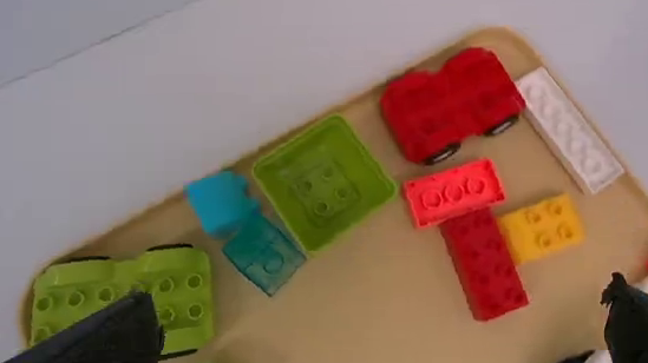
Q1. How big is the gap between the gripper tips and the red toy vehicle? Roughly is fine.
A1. approx. 24 cm

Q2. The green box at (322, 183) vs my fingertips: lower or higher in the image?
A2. higher

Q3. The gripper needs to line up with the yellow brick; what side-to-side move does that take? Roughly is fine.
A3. 10 cm to the right

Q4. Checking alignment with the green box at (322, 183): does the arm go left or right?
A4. left

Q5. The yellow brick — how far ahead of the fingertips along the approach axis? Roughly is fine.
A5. approx. 17 cm

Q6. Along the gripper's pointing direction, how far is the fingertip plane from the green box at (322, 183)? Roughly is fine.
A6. approx. 19 cm

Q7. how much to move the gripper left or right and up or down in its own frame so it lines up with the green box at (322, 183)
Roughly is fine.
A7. 4 cm to the left / 8 cm down

